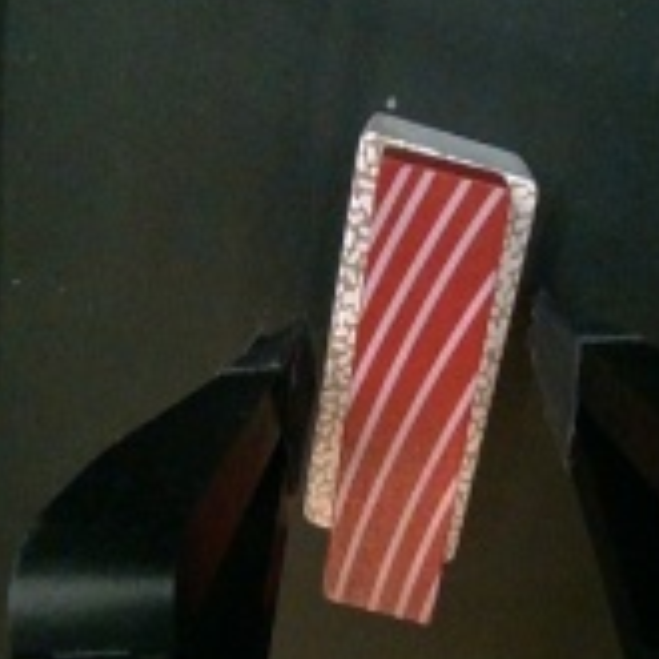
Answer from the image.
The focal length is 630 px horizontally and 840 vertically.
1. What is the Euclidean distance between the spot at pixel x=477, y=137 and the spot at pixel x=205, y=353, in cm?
~8.2 cm.
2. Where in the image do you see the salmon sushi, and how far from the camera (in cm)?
x=429, y=353, 13.4 cm
